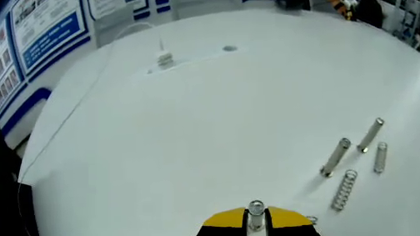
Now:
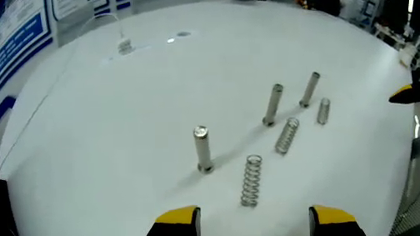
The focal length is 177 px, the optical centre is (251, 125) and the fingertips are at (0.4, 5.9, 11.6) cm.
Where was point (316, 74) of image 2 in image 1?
[378, 122]
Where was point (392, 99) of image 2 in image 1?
out of view
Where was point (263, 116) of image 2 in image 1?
[322, 166]
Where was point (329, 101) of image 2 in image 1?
[386, 144]
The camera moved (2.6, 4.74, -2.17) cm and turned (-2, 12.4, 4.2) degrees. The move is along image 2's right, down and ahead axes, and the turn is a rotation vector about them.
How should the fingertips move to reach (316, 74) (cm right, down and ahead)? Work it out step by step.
In image 1: (378, 122)
Lens distortion: noticeable, but triangulation still works here
Corrected for the turn = (378, 122) rotated by (2, -12.4, -4.2) degrees = (327, 110)
Disparity in y = 110 − 74 = 36 px
Pixels from centre = 110 − 125 = -15 px
Depth = (focal length × move down − pixels from centre × move ahead) ÷ disparity = (177 × 4.74 − (-15) × (-2.17)) ÷ 36 = (838.98 − 32.55) ÷ 36 = 806.43 ÷ 36 = 22.4 cm
Right of the camera ≈ 8.8 cm
Down from the camera ≈ -7.0 cm
From the fingertips = (right, down, depth) − fingertips = (8.8, -7.0, 22.4) − (0.4, 5.9, 11.6) = (8.4, -12.9, 10.8) cm
Between the fingers? no
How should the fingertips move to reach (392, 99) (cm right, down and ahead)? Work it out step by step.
In image 1: out of view, so can't triangulate
Estimated depth ≈ 22.0 cm
Right of the camera ≈ 23.1 cm
Down from the camera ≈ -4.3 cm
From the fingertips = (right, down, depth) − fingertips = (23.1, -4.3, 22.0) − (0.4, 5.9, 11.6) = (22.7, -10.2, 10.4) cm
Between the fingers? no
